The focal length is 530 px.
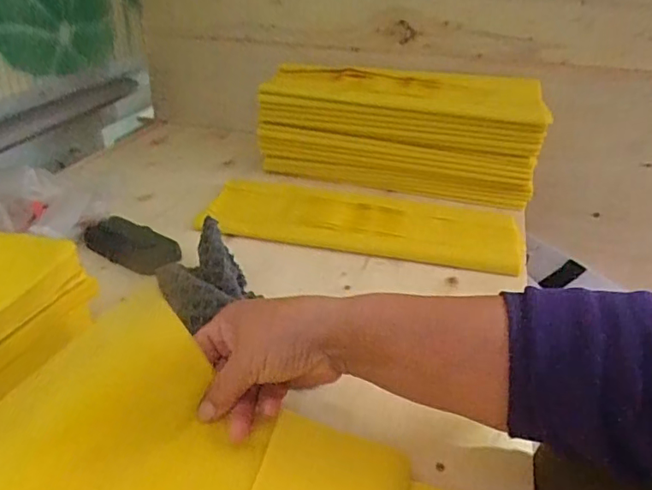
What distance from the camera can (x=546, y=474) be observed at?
32.4 centimetres

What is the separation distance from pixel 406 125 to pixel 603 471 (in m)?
0.50

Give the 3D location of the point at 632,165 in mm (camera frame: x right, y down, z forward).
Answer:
(463, -119, 801)

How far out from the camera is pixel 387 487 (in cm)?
32.3

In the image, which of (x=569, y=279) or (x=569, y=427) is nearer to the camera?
(x=569, y=427)

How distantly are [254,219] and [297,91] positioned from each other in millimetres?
222

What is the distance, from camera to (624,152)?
0.80 m

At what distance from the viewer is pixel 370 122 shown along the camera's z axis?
2.344ft

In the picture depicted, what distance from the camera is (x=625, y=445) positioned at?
0.30 meters

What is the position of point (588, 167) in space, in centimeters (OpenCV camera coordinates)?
(39.8, -11.8, 80.6)

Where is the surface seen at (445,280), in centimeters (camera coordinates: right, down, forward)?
(12.6, 3.7, 55.8)

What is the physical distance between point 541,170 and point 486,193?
0.498 feet

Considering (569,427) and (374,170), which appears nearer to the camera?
(569,427)

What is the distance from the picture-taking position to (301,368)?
13.15 inches

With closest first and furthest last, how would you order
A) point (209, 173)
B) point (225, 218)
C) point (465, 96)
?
point (225, 218), point (465, 96), point (209, 173)

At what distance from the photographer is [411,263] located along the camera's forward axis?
572 mm

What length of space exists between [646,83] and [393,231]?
47.7 cm

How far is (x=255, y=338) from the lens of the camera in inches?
13.05

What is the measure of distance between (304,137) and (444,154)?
19.3cm

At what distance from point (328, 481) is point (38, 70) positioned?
0.72 m

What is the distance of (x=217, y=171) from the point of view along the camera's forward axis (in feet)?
2.58

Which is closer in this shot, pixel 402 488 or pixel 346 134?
pixel 402 488

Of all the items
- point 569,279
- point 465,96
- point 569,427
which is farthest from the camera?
point 569,279
